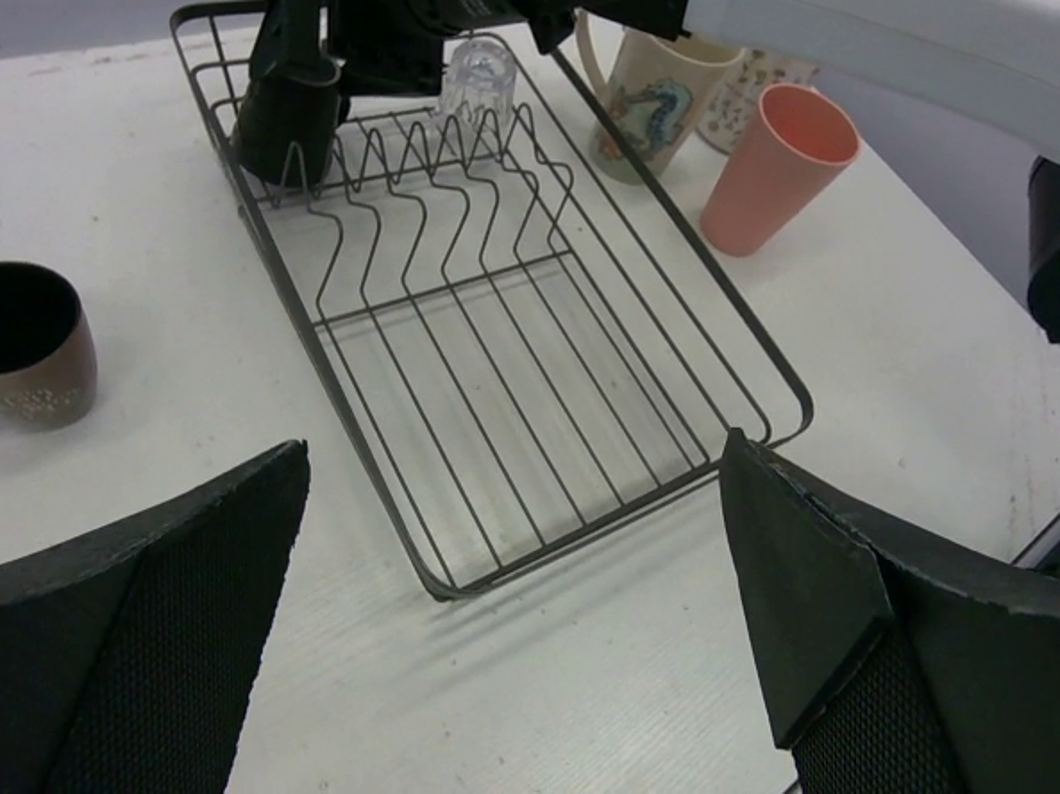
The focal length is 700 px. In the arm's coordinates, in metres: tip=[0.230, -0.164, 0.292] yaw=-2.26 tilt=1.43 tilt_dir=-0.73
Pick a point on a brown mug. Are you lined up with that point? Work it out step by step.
Brown mug: at (22, 347)
Where the gripper would land if lowered straight down: (396, 690)
Gap right in the image ≈ -0.228 m
Gap up in the image ≈ 0.162 m
Image right, in the arm's axes = (cos(yaw), sin(yaw)) = (cos(-2.26), sin(-2.26)) = (-0.636, -0.772)
Image up, in the arm's axes = (-sin(yaw), cos(yaw)) = (0.772, -0.636)
Move = gap right · image right + gap up · image up = -0.228 · (-0.636, -0.772) + 0.162 · (0.772, -0.636) = (0.270, 0.073) m
Target = tip + move = (0.230, -0.164) + (0.270, 0.073) = (0.500, -0.091) m
Length of the move = √(0.270² + 0.073²) = 0.280 m
Lined up (within 0.02 m)? 0.280 ≥ 0.02, so no
